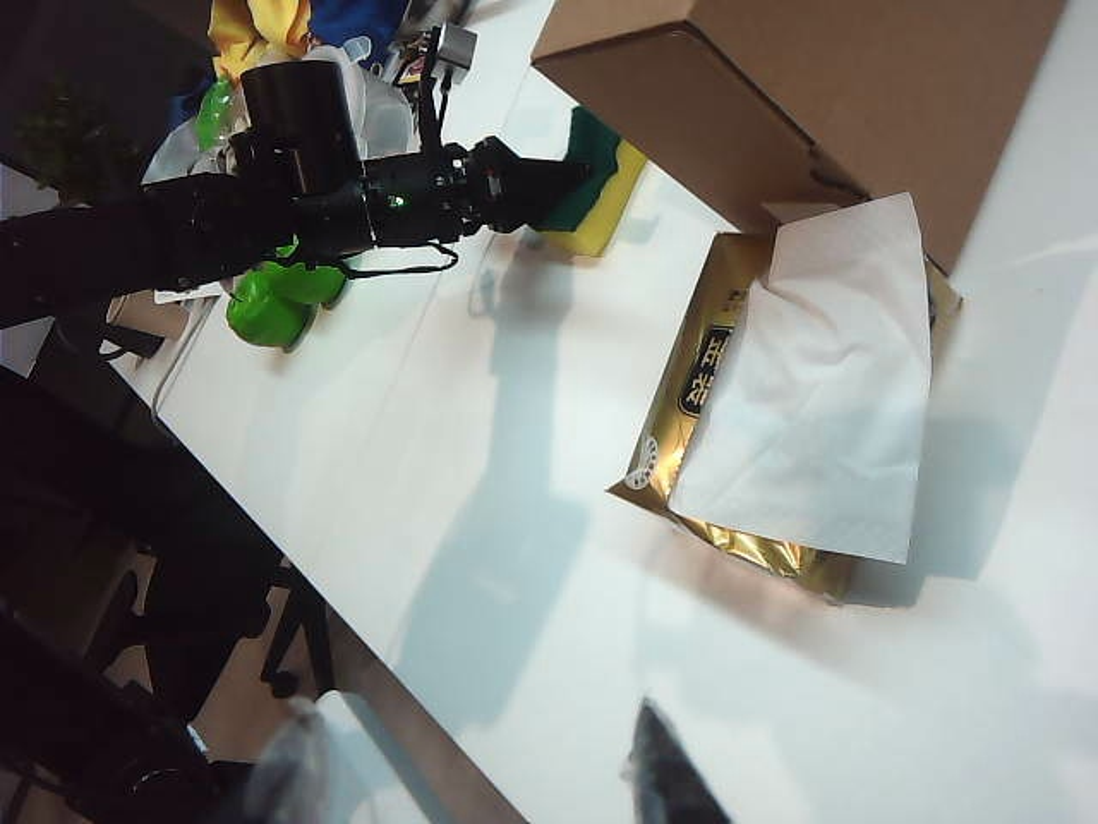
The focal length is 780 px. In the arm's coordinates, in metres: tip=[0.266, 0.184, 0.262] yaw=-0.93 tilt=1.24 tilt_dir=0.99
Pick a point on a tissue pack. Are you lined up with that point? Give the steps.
Tissue pack: pixel (704, 430)
Where the gripper would land, going straight down: below the image
Error right in the image: about -0.078 m
Error up in the image: about 0.142 m
Image right, in the arm's axes = (cos(yaw), sin(yaw)) = (cos(-0.93), sin(-0.93)) = (0.598, -0.802)
Image up, in the arm's axes = (-sin(yaw), cos(yaw)) = (0.802, 0.598)
Move = error right * image right + error up * image up = -0.078 * (0.598, -0.802) + 0.142 * (0.802, 0.598) = (0.067, 0.147) m
New position = tip + move = (0.266, 0.184) + (0.067, 0.147) = (0.333, 0.331) m
Distance to move = sqrt(0.067^2 + 0.147^2) = 0.162 m
Lined up (within 0.02 m)? 0.162 >= 0.02, so no
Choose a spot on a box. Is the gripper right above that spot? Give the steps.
Box: pixel (841, 84)
Where the gripper would land, going straight down: below the image
Error right in the image: about 0.022 m
Error up in the image: about 0.215 m
Image right, in the arm's axes = (cos(yaw), sin(yaw)) = (cos(-0.93), sin(-0.93)) = (0.598, -0.802)
Image up, in the arm's axes = (-sin(yaw), cos(yaw)) = (0.802, 0.598)
Move = error right * image right + error up * image up = 0.022 * (0.598, -0.802) + 0.215 * (0.802, 0.598) = (0.186, 0.111) m
New position = tip + move = (0.266, 0.184) + (0.186, 0.111) = (0.452, 0.295) m
Distance to move = sqrt(0.186^2 + 0.111^2) = 0.217 m
Lined up (within 0.02 m)? 0.217 >= 0.02, so no
